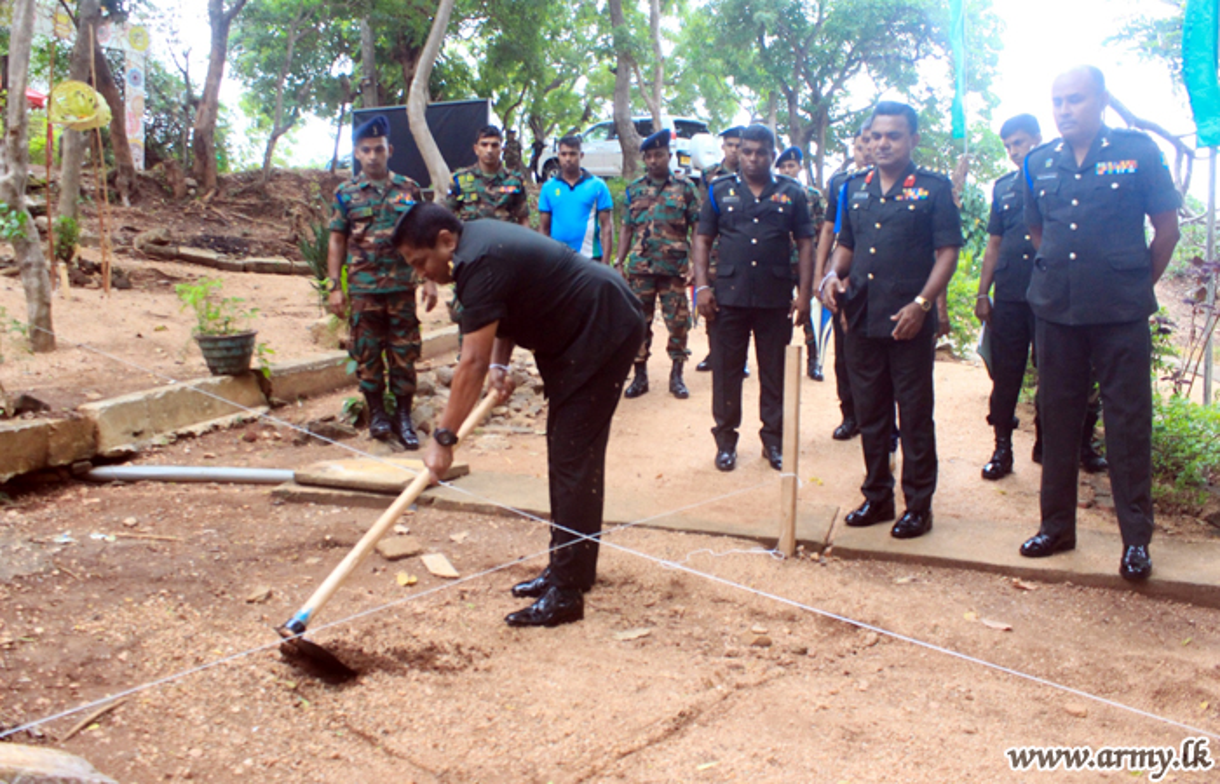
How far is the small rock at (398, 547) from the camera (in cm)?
376.7
